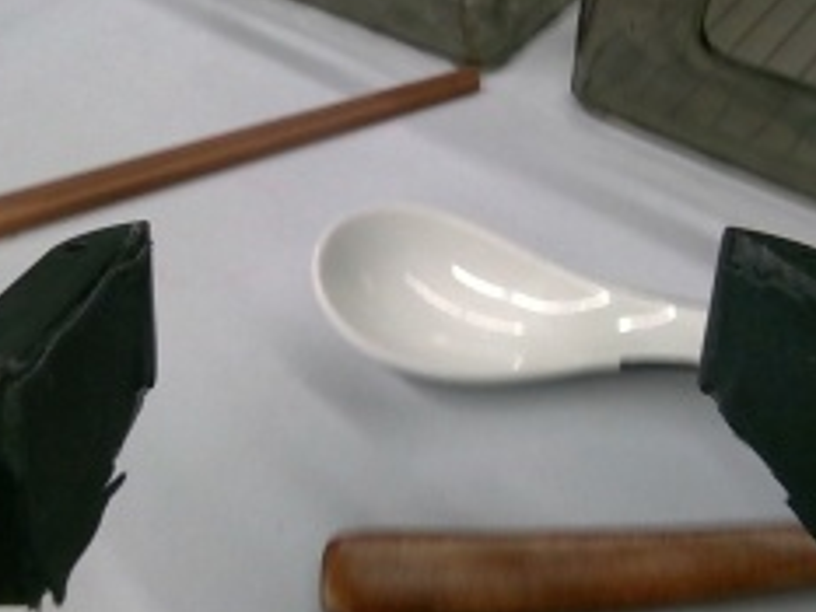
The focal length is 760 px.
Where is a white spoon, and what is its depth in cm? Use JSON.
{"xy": [439, 295], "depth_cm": 17.1}
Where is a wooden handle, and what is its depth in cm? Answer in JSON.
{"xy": [400, 578], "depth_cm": 13.3}
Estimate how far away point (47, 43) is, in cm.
28.9
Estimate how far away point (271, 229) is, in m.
0.20
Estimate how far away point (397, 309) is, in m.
0.17
